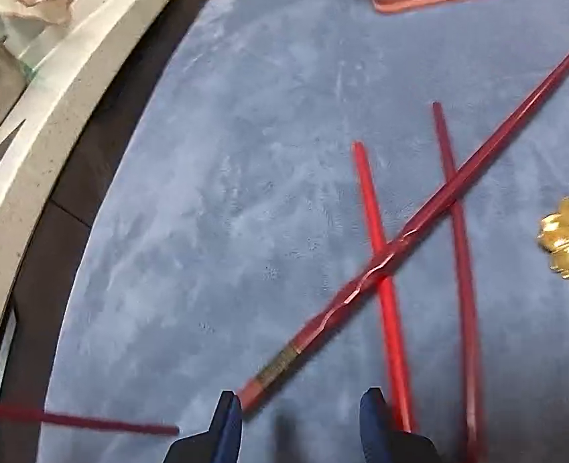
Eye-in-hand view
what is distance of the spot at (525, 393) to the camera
10.6 centimetres, roughly.

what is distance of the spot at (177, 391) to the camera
17.7 centimetres, roughly.

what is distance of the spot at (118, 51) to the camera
42.7 centimetres, roughly.

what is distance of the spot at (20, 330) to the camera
28.5 centimetres, roughly.

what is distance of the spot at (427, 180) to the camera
16.6 centimetres, roughly.

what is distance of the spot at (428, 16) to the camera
22.7 centimetres, roughly.

